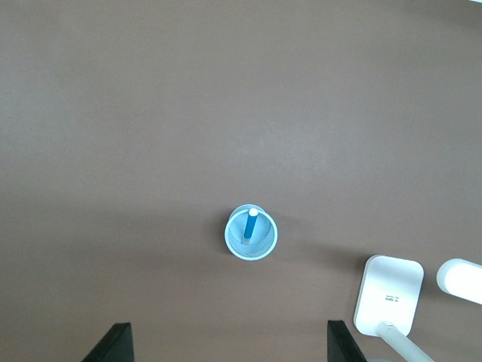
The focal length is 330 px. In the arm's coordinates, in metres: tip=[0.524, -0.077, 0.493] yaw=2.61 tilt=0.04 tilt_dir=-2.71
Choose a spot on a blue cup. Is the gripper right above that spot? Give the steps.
Blue cup: at (266, 247)
Going straight down, the gripper lands at: (238, 218)
Gap right in the image ≈ 0.049 m
Gap up in the image ≈ -0.046 m
Image right, in the arm's axes = (cos(yaw), sin(yaw)) = (cos(2.61), sin(2.61)) = (-0.862, 0.507)
Image up, in the arm's axes = (-sin(yaw), cos(yaw)) = (-0.507, -0.862)
Move = gap right × image right + gap up × image up = 0.049 × (-0.862, 0.507) + (-0.046) × (-0.507, -0.862) = (-0.019, 0.064) m
Goal = tip + move = (0.524, -0.077) + (-0.019, 0.064) = (0.505, -0.013) m
Length of the move = √((-0.019)² + 0.064²) = 0.067 m
Lined up (within 0.02 m)? 0.067 ≥ 0.02, so no
